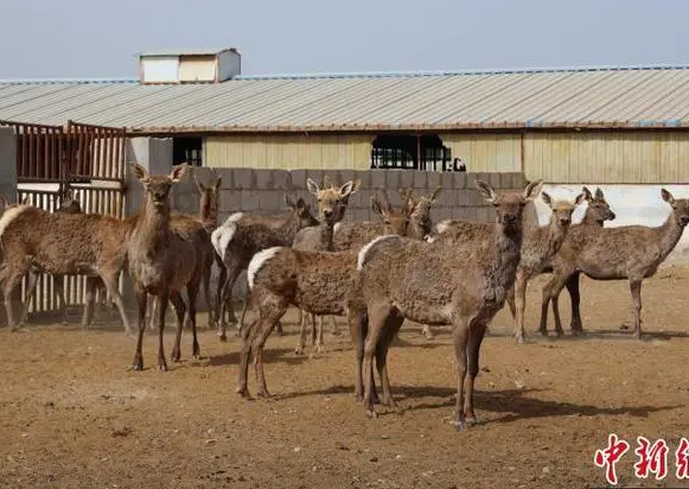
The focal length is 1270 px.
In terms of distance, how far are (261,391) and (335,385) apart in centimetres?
99

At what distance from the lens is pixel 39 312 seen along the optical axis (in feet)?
59.0

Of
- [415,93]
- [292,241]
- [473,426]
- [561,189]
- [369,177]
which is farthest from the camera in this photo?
[415,93]

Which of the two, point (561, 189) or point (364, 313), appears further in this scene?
point (561, 189)

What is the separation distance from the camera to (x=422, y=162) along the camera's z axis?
113 ft

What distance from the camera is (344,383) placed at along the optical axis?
40.4 feet

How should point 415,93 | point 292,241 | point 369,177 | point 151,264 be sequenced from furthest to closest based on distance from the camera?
point 415,93, point 369,177, point 292,241, point 151,264

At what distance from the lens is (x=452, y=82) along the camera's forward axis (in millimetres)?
37916

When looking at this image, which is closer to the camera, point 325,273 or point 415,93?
point 325,273

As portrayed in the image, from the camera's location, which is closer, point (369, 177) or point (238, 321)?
point (238, 321)

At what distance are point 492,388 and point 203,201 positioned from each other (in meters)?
6.04

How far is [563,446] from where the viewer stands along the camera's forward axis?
9.54 m

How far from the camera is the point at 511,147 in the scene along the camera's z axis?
30.6 metres

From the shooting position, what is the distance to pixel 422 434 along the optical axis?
10058mm

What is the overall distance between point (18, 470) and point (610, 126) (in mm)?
22680

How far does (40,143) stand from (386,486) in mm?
11849

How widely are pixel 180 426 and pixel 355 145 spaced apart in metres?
22.1

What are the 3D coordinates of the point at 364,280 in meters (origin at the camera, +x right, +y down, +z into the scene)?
(0.18, 0.32, 11.10)

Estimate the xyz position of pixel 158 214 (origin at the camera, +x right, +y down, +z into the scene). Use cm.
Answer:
(-200, -32, 1358)

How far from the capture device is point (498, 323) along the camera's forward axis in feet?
60.0

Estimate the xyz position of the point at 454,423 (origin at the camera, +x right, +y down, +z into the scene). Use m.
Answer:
(0.90, 1.46, 10.31)

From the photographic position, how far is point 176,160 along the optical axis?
36.2 meters

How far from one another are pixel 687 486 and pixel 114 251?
975cm
